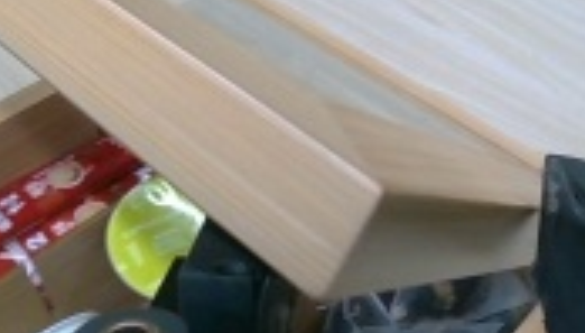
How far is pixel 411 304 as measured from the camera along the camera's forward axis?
0.255m

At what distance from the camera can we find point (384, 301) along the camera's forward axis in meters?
0.259

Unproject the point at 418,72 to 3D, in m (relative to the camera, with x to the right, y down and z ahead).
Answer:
(0.077, -0.057, 0.437)

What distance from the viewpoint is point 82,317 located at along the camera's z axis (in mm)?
264

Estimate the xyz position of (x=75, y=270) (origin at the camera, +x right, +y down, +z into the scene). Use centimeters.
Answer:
(-7.8, 3.8, 27.3)

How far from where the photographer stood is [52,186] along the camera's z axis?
0.983 ft

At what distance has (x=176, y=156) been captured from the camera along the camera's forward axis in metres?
0.075

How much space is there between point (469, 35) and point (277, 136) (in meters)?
0.419

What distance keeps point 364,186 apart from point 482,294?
0.693 feet

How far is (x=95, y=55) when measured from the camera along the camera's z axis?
0.081m

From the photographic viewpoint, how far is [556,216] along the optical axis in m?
0.085

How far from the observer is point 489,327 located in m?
0.252

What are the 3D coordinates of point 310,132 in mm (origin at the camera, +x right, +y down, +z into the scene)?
(2, -3, 70)

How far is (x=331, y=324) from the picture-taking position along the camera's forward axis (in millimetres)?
274

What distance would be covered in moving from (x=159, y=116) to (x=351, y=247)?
25mm

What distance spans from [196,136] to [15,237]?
0.238 m
